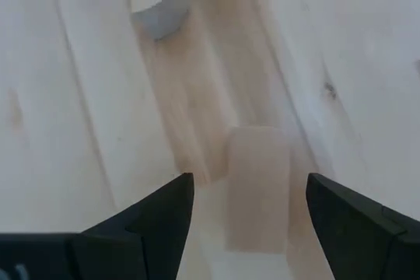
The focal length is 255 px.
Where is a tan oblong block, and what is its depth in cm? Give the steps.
Position in the image: (256, 189)
Opposite edges: (256, 251), (259, 126)
Span in the image = sqrt((259 - 256)^2 + (251 - 126)^2) = 125 px
Real span: about 7.0 cm
Distance from the camera = focal length * real span / span in the image = 255 * 7.0 / 125 = 14.3 cm
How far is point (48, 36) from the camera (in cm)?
16.8
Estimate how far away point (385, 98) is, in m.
0.15
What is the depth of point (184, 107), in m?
0.16
